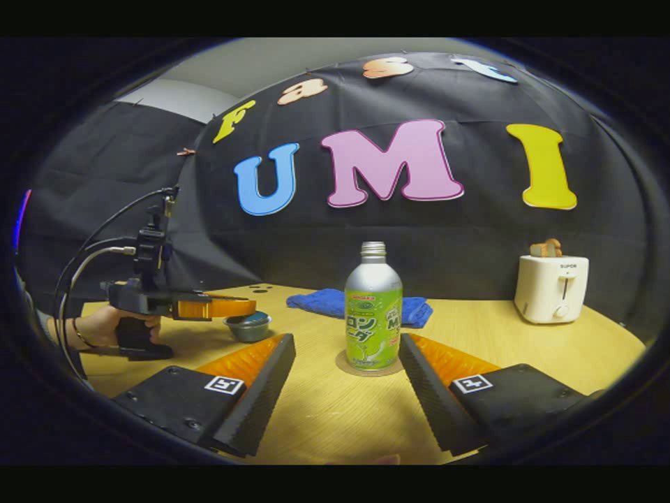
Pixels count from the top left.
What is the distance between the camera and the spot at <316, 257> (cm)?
64.9

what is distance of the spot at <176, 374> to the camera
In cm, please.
7.1

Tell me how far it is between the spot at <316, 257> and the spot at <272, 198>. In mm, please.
246

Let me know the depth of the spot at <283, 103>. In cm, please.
58.6

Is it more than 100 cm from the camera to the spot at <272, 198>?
No.

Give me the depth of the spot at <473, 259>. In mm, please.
478

